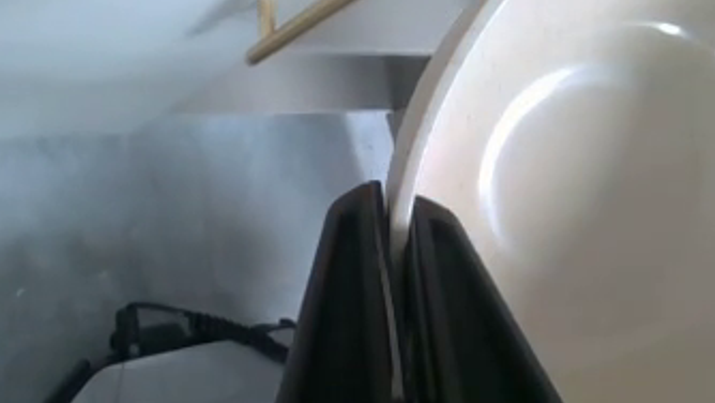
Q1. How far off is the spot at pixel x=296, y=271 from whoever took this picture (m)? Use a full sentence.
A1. From the viewpoint of this photo, the spot at pixel x=296, y=271 is 1.065 m away.

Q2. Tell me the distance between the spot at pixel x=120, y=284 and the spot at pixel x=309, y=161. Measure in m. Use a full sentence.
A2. The real-world distance between the spot at pixel x=120, y=284 and the spot at pixel x=309, y=161 is approximately 0.338 m.

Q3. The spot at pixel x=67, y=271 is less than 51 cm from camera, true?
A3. nope

